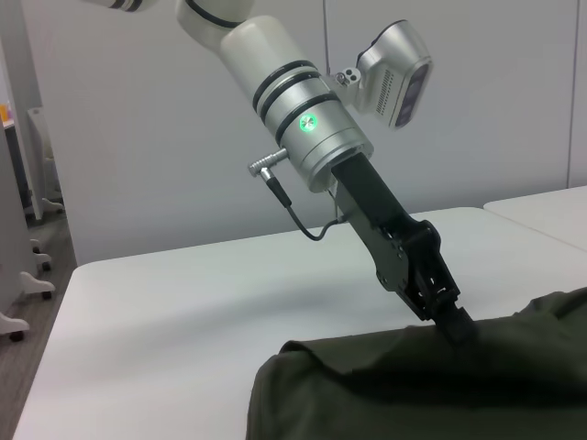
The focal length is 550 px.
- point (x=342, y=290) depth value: 60.9 cm
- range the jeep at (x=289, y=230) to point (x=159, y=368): can't see any jeep
